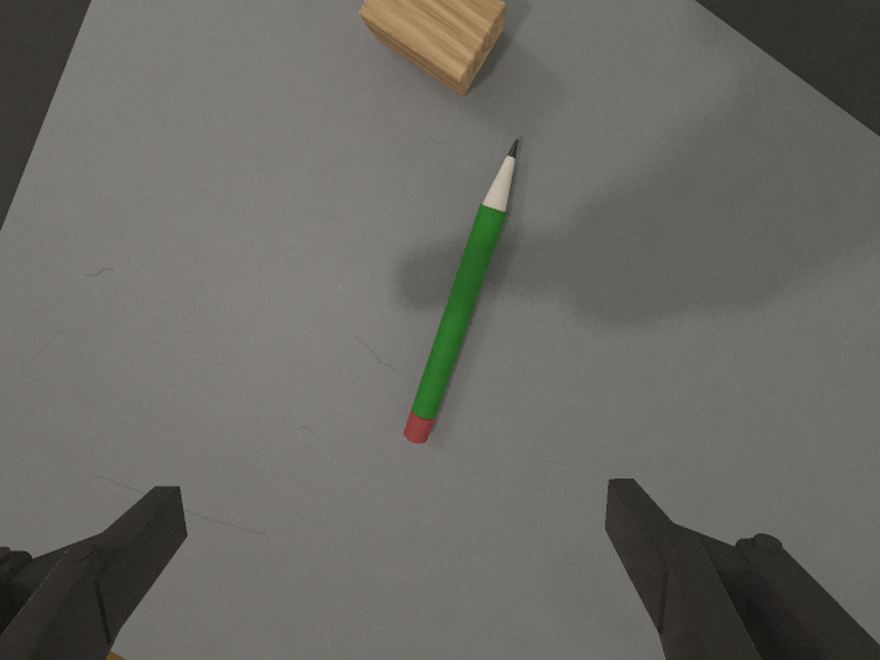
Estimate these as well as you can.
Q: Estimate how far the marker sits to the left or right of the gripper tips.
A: 2.1 cm to the right
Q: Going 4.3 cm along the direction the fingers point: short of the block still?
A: yes
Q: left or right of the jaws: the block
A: right
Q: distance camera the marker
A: around 22.4 cm
